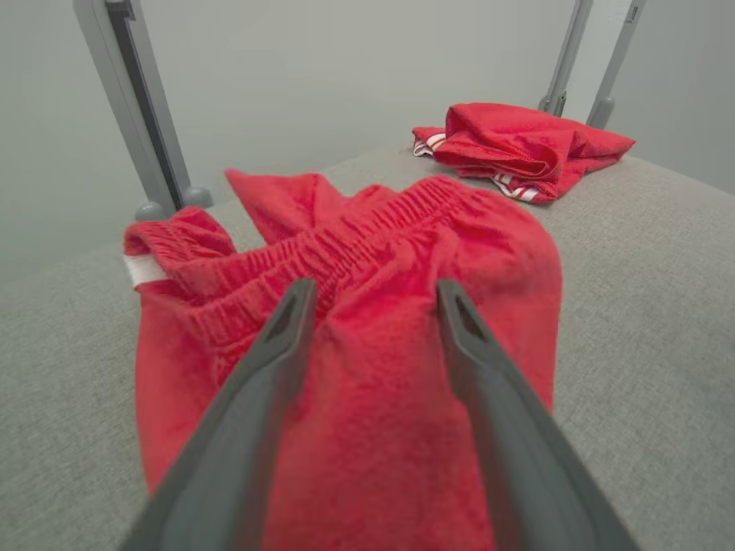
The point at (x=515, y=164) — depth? Approximately 0.331 metres
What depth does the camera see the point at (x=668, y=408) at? Approximately 0.187 metres
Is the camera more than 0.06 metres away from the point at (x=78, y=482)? Yes
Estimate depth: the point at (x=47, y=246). Approximately 0.491 metres
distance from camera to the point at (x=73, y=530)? Approximately 0.138 metres
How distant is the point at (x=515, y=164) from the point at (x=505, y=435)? Approximately 0.315 metres
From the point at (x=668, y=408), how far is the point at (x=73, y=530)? Approximately 0.273 metres
